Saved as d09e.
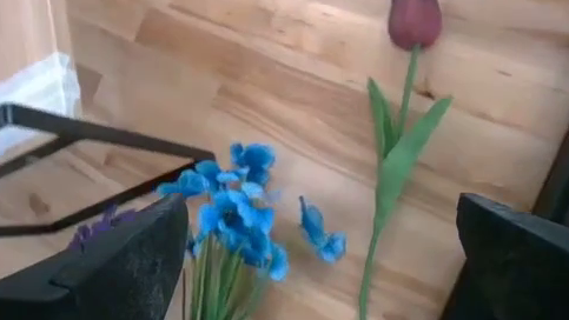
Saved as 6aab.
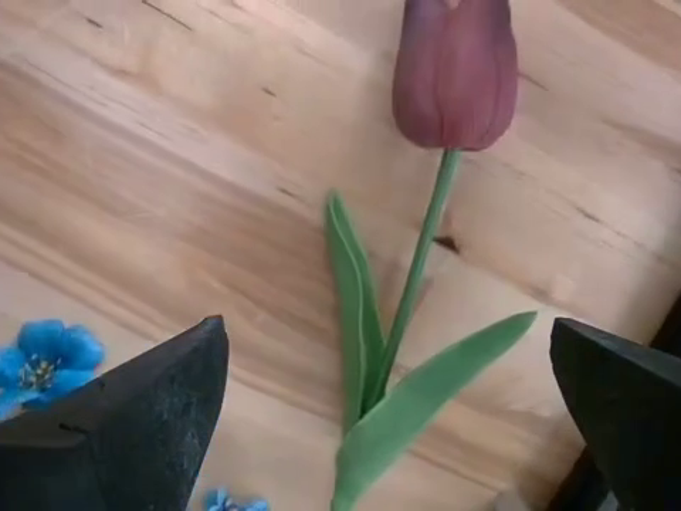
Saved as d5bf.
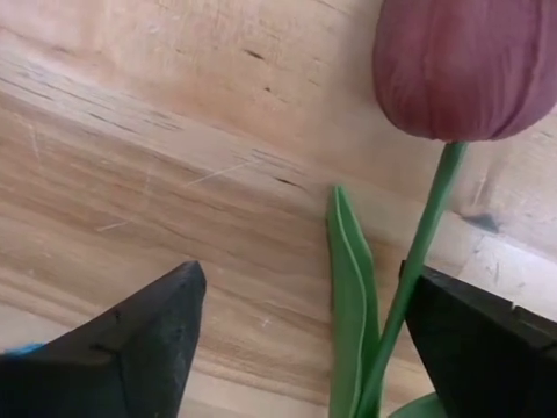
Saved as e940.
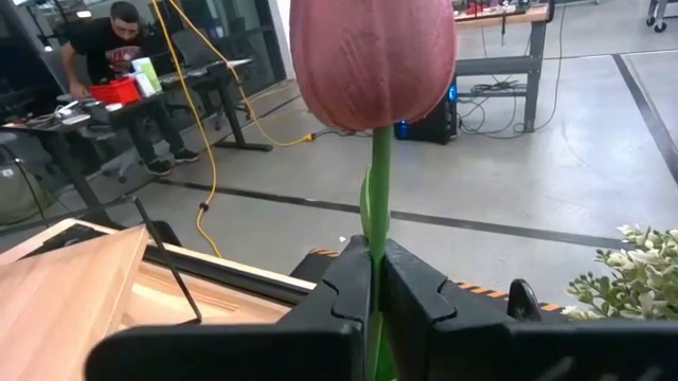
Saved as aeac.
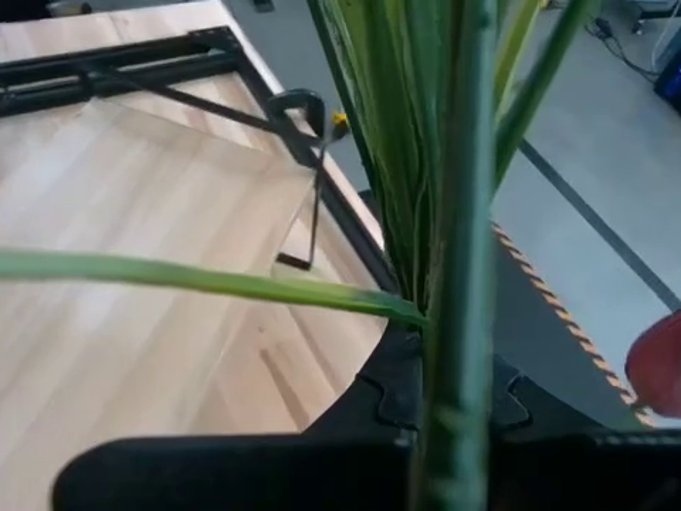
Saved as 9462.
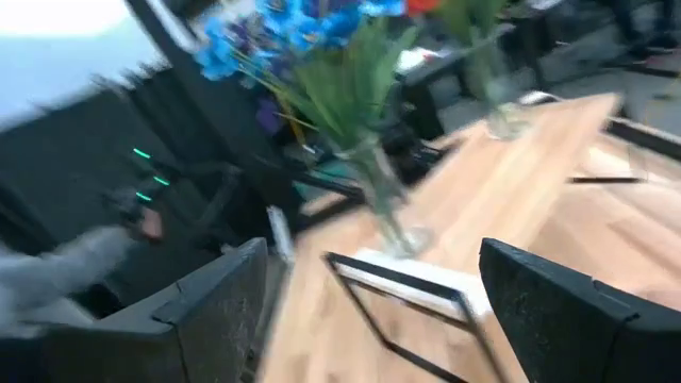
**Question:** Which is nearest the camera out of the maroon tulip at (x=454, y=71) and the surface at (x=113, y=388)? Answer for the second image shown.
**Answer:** surface at (x=113, y=388)

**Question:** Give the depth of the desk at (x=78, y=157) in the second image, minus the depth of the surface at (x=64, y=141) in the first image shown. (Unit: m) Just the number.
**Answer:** -0.050

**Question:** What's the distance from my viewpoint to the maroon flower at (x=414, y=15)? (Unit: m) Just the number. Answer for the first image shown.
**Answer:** 0.255

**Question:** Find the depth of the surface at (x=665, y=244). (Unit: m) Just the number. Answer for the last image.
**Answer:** 0.413

